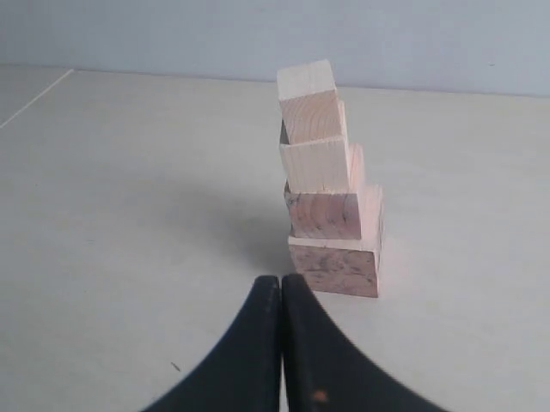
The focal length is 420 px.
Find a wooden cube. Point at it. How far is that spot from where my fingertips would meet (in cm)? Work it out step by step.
Where the fingertips would meet: pixel (279, 308), depth ≈ 12.0 cm
Wooden cube: pixel (308, 94), depth ≈ 27.7 cm
Forward = object depth - fingertip depth = 27.7 - 12.0 = 15.7 cm
Right of the fingertips ≈ 2.1 cm
Down from the fingertips ≈ -9.6 cm
Total distance = √(forward² + right² + down²) = √(15.7² + 2.1² + (-9.6)²) = 18.5 cm
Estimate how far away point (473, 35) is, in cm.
54.2
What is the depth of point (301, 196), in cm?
34.2
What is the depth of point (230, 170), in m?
0.596
